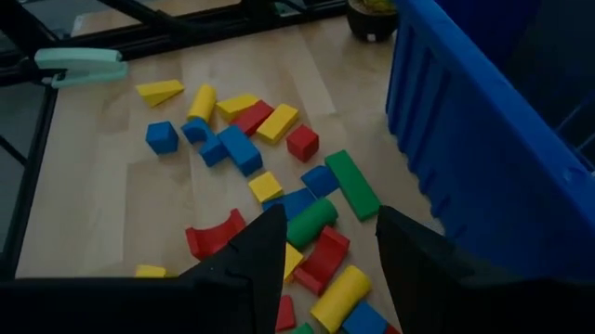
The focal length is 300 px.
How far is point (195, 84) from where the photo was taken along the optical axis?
1.580 ft

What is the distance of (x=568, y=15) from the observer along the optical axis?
1.041ft

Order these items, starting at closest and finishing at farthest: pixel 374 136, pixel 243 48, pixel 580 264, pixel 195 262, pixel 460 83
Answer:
1. pixel 580 264
2. pixel 460 83
3. pixel 195 262
4. pixel 374 136
5. pixel 243 48

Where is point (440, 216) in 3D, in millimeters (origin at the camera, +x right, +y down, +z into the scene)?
(154, 54, 332)

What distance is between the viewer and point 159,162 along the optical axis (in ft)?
1.322

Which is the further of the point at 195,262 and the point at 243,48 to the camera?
the point at 243,48

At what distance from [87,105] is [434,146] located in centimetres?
50.1

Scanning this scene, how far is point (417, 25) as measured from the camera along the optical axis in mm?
236

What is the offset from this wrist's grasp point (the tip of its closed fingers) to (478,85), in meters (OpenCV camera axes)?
(0.096, -0.068, 0.070)

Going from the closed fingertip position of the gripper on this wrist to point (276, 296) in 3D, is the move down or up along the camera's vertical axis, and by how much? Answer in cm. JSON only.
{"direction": "down", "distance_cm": 2.0}

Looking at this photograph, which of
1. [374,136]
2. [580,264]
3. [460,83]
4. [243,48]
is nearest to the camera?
[580,264]

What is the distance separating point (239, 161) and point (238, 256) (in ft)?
0.998

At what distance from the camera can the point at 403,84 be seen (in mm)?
335

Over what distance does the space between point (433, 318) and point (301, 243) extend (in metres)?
0.252

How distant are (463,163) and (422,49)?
4.05 inches

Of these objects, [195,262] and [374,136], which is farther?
[374,136]

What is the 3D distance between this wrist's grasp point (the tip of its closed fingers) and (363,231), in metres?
0.241

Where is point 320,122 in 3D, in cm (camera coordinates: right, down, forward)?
(2.8, -6.5, 42.9)

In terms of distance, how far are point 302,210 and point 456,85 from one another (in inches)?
7.67

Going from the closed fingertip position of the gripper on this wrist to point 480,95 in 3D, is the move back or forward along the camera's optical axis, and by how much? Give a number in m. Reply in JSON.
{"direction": "forward", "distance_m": 0.071}

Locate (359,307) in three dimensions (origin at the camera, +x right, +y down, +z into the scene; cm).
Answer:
(5.2, 12.4, 26.5)

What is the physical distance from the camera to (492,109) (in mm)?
173

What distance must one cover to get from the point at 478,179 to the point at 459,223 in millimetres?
73

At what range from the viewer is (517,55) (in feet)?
1.261

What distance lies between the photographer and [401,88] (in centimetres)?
34.1

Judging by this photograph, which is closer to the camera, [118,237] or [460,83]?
[460,83]

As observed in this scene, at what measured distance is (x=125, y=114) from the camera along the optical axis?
453 millimetres
